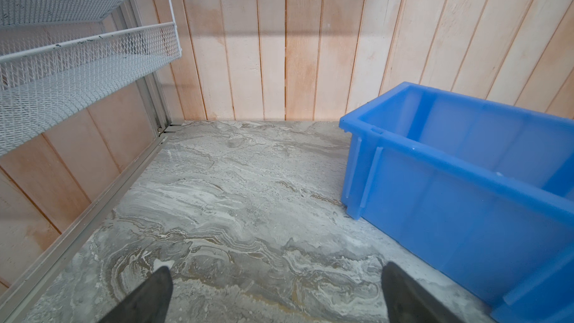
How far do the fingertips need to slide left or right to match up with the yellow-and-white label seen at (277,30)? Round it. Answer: I can't see the yellow-and-white label here.
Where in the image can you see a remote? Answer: This photo doesn't show any remote.
